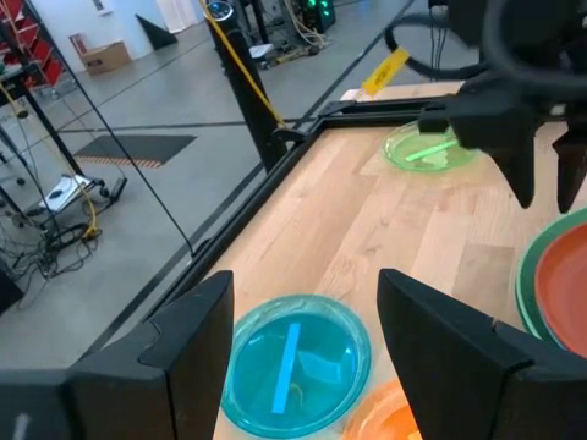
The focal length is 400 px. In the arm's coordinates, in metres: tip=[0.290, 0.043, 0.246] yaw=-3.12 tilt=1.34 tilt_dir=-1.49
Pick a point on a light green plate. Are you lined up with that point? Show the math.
Light green plate: at (548, 237)
Going straight down, the gripper lands: below the image
Gap right in the image ≈ 0.203 m
Gap up in the image ≈ 0.210 m
Image right, in the arm's axes = (cos(yaw), sin(yaw)) = (cos(-3.12), sin(-3.12)) = (-1.000, -0.022)
Image up, in the arm's axes = (-sin(yaw), cos(yaw)) = (0.022, -1.000)
Move = gap right × image right + gap up × image up = 0.203 × (-1.000, -0.022) + 0.210 × (0.022, -1.000) = (-0.198, -0.214) m
New position = tip + move = (0.290, 0.043) + (-0.198, -0.214) = (0.092, -0.171) m
Distance to move = √((-0.198)² + (-0.214)²) = 0.292 m
Lined up (within 0.02 m)? 0.292 ≥ 0.02, so no
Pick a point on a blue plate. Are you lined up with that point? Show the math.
Blue plate: at (297, 374)
Going straight down, the gripper lands: below the image
Gap right in the image ≈ -0.046 m
Gap up in the image ≈ 0.149 m
Image right, in the arm's axes = (cos(yaw), sin(yaw)) = (cos(-3.12), sin(-3.12)) = (-1.000, -0.022)
Image up, in the arm's axes = (-sin(yaw), cos(yaw)) = (0.022, -1.000)
Move = gap right × image right + gap up × image up = -0.046 × (-1.000, -0.022) + 0.149 × (0.022, -1.000) = (0.049, -0.148) m
New position = tip + move = (0.290, 0.043) + (0.049, -0.148) = (0.339, -0.105) m
Distance to move = √(0.049² + (-0.148)²) = 0.156 m
Lined up (within 0.02 m)? 0.156 ≥ 0.02, so no
